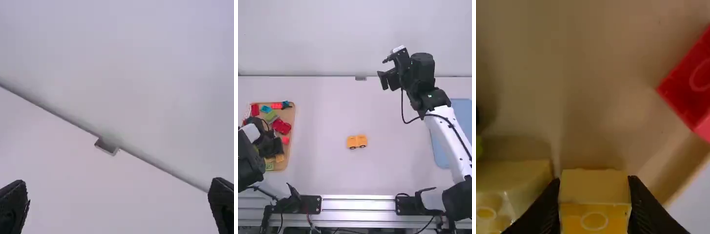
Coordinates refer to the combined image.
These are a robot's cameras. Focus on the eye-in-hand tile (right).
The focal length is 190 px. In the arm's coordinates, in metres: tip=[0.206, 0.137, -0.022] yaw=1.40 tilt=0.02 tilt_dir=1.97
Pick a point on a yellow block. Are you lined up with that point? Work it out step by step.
Yellow block: at (594, 190)
Spot straight below the gripper: (595, 188)
Offset right in the picture: about -0.001 m
Offset up in the picture: about 0.012 m
Picture right, in the arm's axes = (cos(yaw), sin(yaw)) = (cos(1.40), sin(1.40)) = (0.170, 0.985)
Picture up, in the arm's axes = (-sin(yaw), cos(yaw)) = (-0.985, 0.170)
Move = offset right * picture right + offset up * picture up = -0.001 * (0.170, 0.985) + 0.012 * (-0.985, 0.170) = (-0.012, 0.001) m
Goal = tip + move = (0.206, 0.137) + (-0.012, 0.001) = (0.194, 0.138) m
Length of the move = sqrt((-0.012)^2 + 0.001^2) = 0.012 m
Lined up (within 0.02 m)? 0.012 < 0.02, so yes
